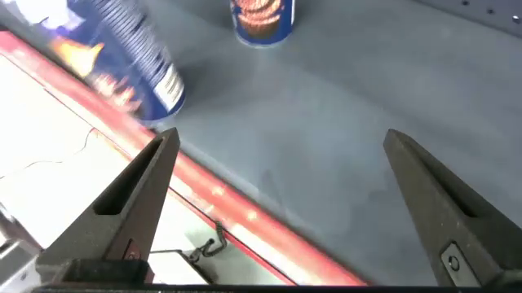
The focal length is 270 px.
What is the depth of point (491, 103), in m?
0.241
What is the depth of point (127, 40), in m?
0.164
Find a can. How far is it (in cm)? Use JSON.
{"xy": [262, 16], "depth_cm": 24.4}
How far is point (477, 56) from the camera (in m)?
0.267
